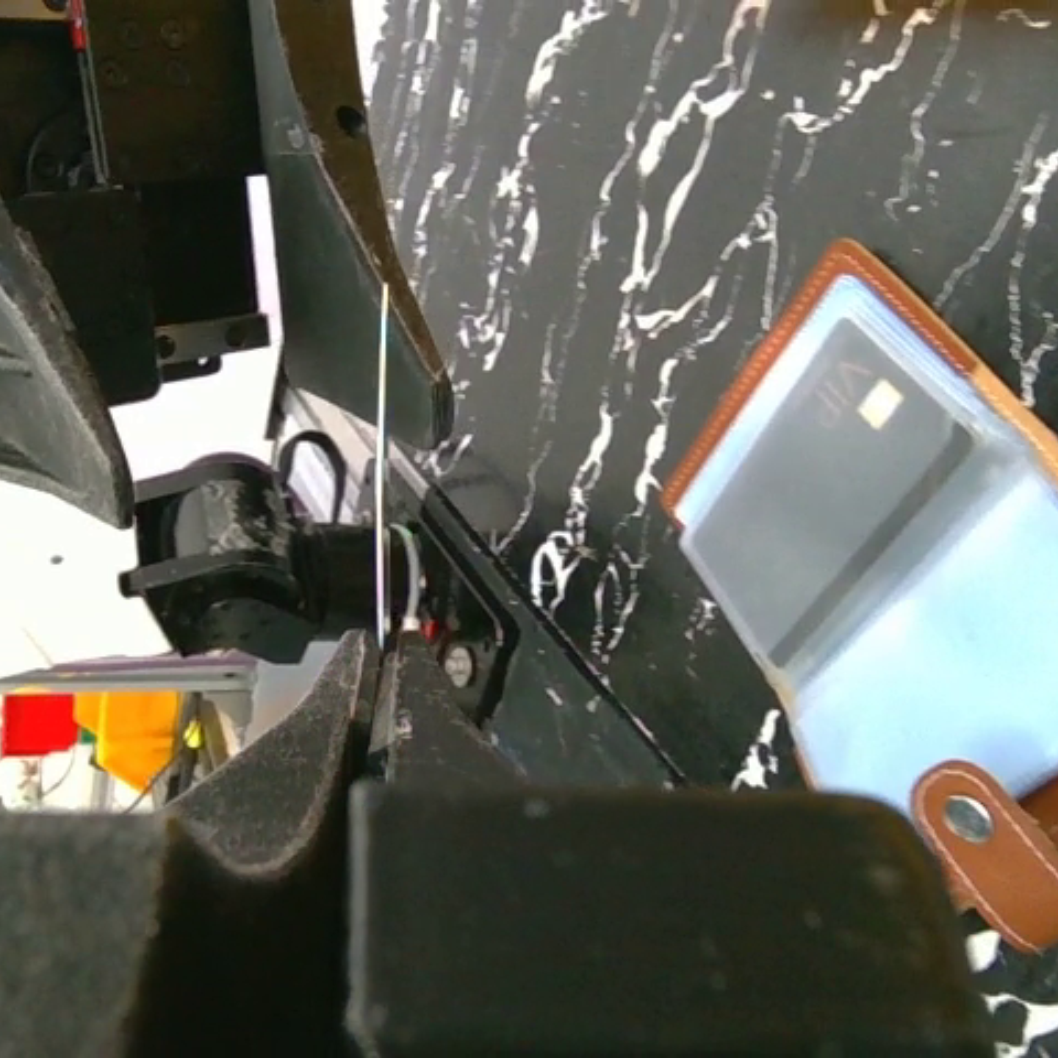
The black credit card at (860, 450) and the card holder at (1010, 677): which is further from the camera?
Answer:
black credit card
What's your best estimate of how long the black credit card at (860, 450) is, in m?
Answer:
0.078
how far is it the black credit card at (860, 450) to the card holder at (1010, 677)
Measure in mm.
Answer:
71
